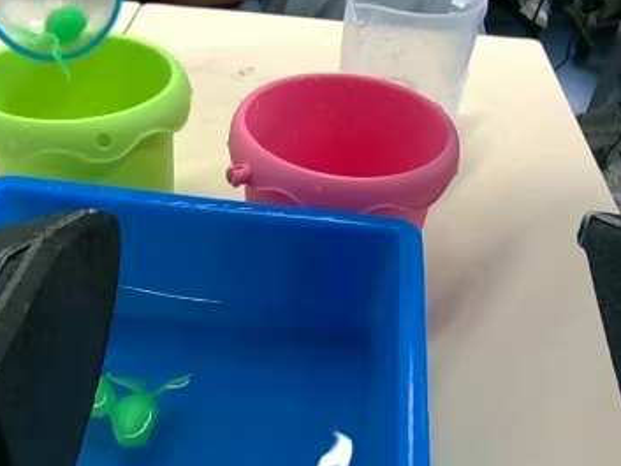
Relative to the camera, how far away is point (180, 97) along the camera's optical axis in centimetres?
33.0

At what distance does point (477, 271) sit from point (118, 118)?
0.210m

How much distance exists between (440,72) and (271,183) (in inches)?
8.42

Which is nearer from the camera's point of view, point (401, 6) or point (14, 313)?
point (14, 313)

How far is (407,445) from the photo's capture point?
0.207 meters

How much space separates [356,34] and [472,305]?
19.2cm

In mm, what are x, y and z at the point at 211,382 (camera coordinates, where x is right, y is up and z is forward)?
(-42, -64, 291)

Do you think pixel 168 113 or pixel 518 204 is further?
pixel 518 204

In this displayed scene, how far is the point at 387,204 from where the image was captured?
0.951 ft

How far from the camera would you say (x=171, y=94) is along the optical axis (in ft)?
1.072

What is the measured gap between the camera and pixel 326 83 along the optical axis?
36.3 cm

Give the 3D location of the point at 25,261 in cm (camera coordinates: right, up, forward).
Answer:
(-2.9, -0.3, 7.1)

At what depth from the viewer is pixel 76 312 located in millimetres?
79

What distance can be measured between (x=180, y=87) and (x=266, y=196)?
0.075m

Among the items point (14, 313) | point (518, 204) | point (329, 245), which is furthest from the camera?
point (518, 204)

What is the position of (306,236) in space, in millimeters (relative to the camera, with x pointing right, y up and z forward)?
(-2, -2, 287)

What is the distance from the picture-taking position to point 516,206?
0.450 m

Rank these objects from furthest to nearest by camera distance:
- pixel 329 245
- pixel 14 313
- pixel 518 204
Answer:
pixel 518 204
pixel 329 245
pixel 14 313

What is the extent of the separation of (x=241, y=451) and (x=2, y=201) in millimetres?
145

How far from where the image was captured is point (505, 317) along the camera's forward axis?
359mm

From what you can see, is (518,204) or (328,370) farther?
(518,204)

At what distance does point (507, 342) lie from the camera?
343 mm

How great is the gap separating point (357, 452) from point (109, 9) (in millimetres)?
243
